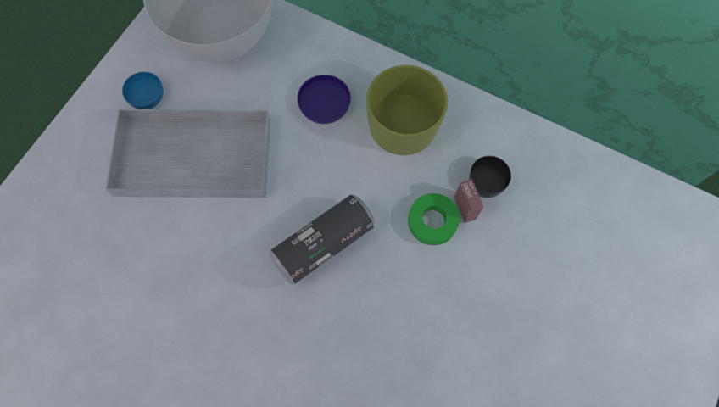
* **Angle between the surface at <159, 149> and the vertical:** 90°
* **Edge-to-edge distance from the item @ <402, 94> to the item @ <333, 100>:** 3.0 cm
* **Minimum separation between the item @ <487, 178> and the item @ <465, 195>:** 0.9 cm
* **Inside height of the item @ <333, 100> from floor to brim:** 0.9 cm
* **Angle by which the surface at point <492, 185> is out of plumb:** 90°
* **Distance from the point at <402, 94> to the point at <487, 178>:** 17.3 cm
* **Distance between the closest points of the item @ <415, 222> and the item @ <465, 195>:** 0.6 cm
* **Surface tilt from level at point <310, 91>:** 1°
